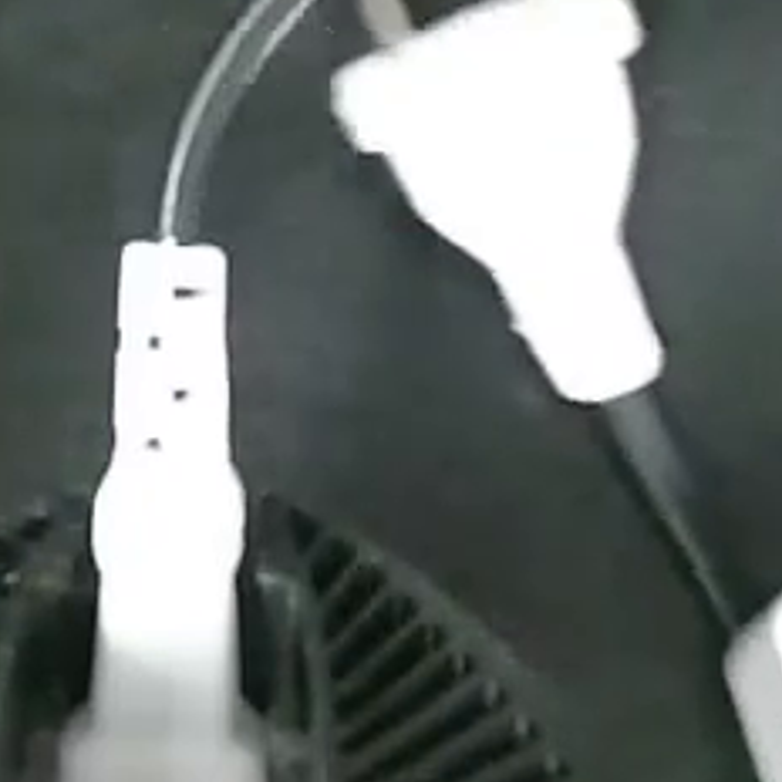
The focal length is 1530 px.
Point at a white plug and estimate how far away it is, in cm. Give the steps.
Location: (497, 116)
Edges: (432, 224), (630, 60)
Apparent span = √((630 − 432)² + (224 − 60)²) = 257 px
Real span ≈ 2.2 cm
Distance = focal length × real span / apparent span = 1530 × 2.2 / 257 = 13.1 cm
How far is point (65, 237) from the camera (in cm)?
14.9
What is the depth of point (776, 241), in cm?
14.9
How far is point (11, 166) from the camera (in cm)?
14.6
